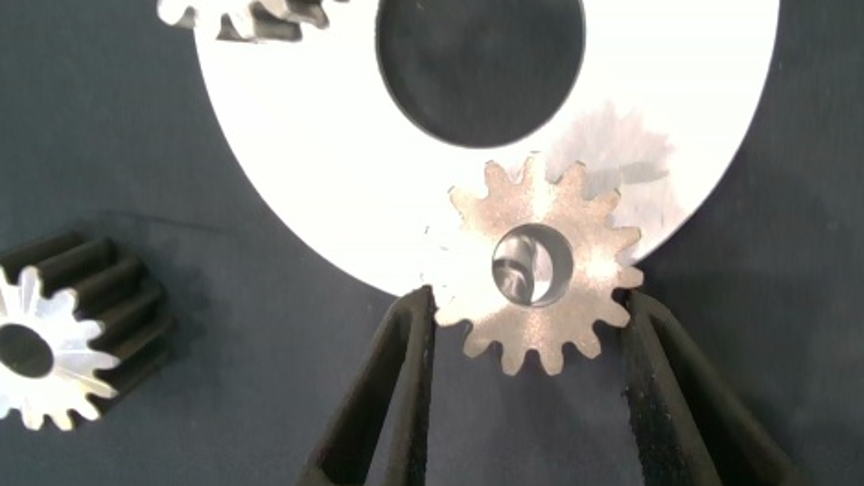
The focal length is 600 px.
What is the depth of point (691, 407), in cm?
9.9
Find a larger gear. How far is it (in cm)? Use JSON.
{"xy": [531, 306], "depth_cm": 11.4}
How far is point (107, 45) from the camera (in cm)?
15.0
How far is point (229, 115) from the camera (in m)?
0.150
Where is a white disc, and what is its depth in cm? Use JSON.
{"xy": [350, 172], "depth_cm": 15.5}
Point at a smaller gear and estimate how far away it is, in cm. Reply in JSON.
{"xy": [52, 330], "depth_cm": 15.1}
